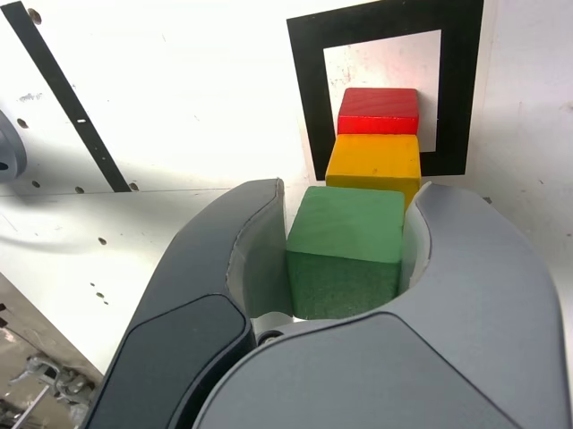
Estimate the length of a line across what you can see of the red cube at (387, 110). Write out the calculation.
Physical size ≈ 3.9 cm
Edge pixels: (339, 110), (417, 111)
Size in the image = √((417 - 339)² + (111 - 110)²) = 78 px
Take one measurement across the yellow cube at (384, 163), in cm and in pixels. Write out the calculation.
Physical size ≈ 4.2 cm
Edge pixels: (333, 150), (419, 173)
Size in the image = √((419 - 333)² + (173 - 150)²) = 89 px
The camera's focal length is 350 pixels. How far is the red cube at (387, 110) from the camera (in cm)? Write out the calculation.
Depth = focal length · physical size / size in the image = 350 · 3.9 / 78 = 17.5 cm
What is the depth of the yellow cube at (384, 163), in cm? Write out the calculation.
Depth = focal length · physical size / size in the image = 350 · 4.2 / 89 = 16.5 cm
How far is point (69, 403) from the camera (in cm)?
307.8
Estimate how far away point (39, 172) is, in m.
0.326
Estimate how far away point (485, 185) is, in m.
0.225
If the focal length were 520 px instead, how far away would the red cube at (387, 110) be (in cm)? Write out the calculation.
Depth = focal length · physical size / size in the image = 520 · 3.9 / 78 = 26.0 cm
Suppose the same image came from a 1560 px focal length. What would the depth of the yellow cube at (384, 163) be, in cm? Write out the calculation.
Depth = focal length · physical size / size in the image = 1560 · 4.2 / 89 = 73.6 cm
